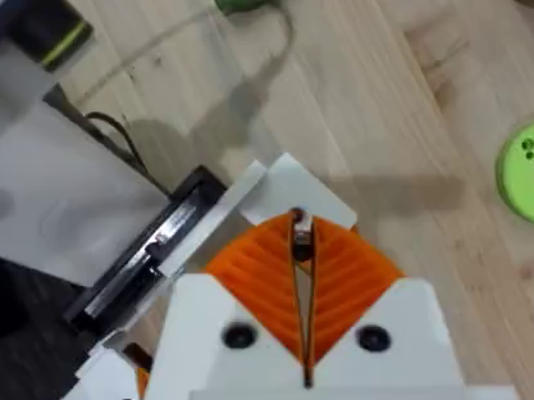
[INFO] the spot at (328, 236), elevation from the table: 27.7 centimetres.
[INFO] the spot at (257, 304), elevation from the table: 30.6 centimetres.
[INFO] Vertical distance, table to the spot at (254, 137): 0.0 centimetres.
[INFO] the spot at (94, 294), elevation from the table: 19.6 centimetres.
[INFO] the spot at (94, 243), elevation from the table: 21.2 centimetres.
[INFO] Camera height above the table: 40.9 centimetres.
